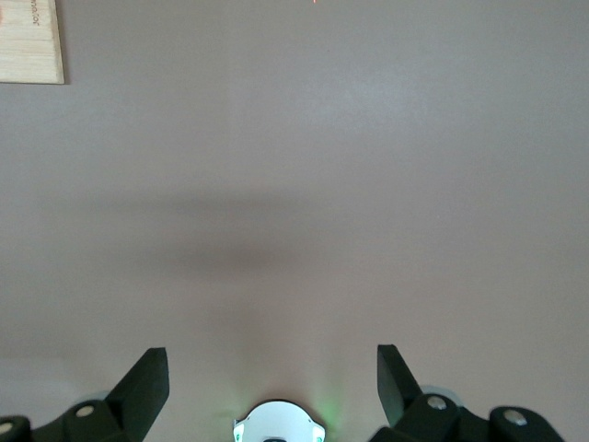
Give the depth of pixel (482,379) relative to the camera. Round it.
Around 70 cm.
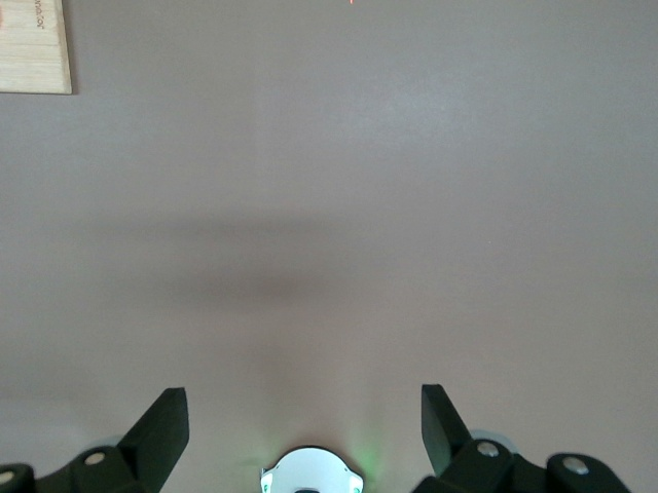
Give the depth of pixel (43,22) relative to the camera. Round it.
Around 56 cm.
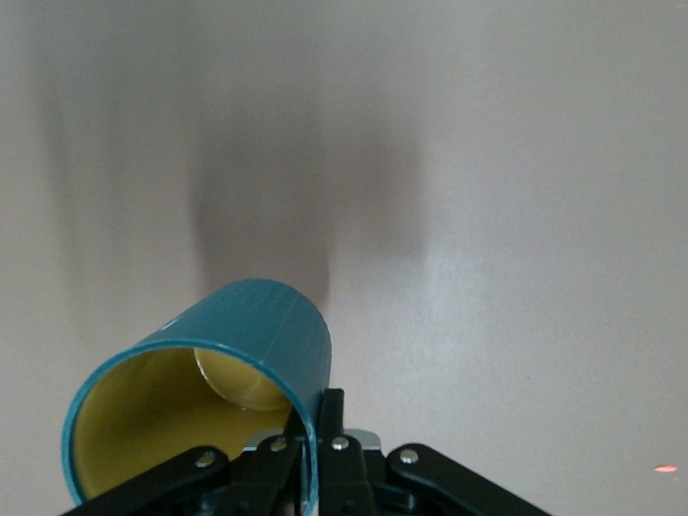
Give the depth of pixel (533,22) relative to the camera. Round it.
Around 23 cm.
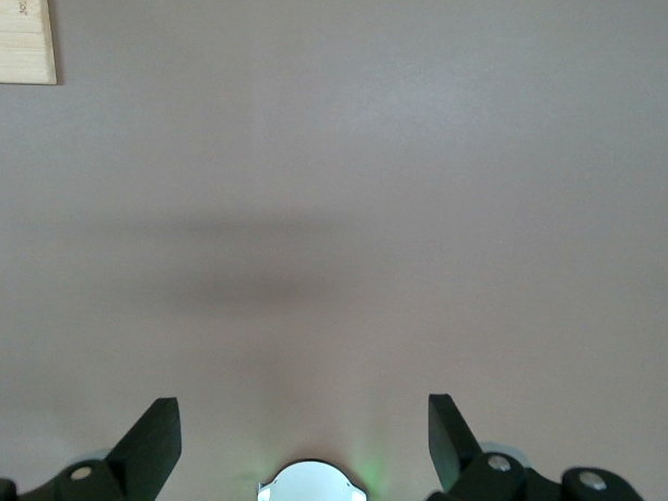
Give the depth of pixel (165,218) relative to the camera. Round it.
Around 64 cm.
